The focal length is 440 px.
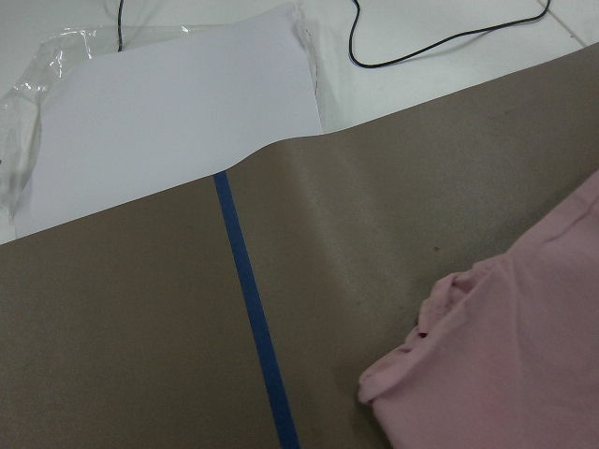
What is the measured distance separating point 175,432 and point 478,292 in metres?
0.193

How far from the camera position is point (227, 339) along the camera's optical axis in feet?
0.874

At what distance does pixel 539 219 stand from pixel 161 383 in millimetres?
254

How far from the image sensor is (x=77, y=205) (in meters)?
0.459

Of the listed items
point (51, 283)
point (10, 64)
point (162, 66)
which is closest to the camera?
point (51, 283)

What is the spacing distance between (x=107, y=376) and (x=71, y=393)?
0.023 metres

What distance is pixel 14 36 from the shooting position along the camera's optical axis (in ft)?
2.081

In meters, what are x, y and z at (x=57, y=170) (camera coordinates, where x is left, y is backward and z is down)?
(0.272, -0.488, -0.063)

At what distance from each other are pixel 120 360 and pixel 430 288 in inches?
7.70

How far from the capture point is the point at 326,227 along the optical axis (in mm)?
294

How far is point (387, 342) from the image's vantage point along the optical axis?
9.90 inches

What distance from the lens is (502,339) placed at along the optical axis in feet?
0.799

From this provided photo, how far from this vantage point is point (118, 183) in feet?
1.525

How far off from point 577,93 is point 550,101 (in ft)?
0.069

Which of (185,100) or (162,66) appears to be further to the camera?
(162,66)

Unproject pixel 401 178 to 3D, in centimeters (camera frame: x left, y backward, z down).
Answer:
(-7.1, -30.4, -3.4)

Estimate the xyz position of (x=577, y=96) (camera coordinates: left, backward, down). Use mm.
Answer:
(-202, -316, -95)

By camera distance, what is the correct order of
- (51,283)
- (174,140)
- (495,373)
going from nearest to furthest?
(495,373) < (51,283) < (174,140)

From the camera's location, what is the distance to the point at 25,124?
53.4 centimetres

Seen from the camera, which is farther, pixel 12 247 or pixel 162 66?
pixel 162 66

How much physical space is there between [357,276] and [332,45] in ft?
1.209

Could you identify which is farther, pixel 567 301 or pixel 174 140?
pixel 174 140

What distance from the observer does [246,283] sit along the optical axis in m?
0.282
